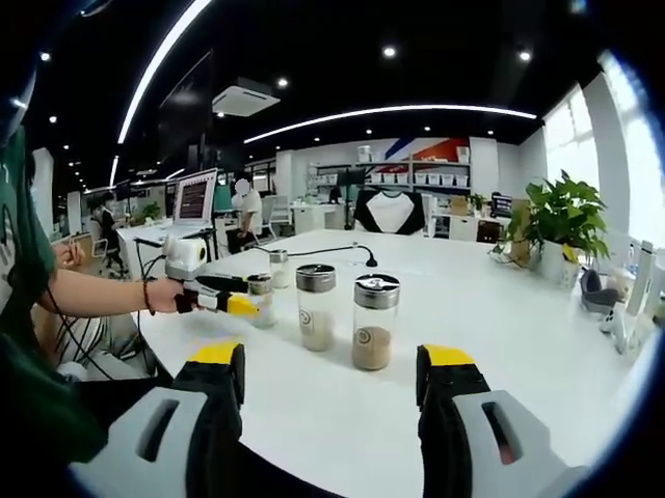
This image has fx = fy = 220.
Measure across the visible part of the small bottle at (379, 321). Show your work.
True size ≈ 4.7 cm
Endpoints: (354, 321), (394, 322)
Size in pixels = √((394 − 354)² + (322 − 321)²) = 40 px
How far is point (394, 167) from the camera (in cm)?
499.8
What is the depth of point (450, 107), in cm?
267.5
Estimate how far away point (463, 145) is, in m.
4.092
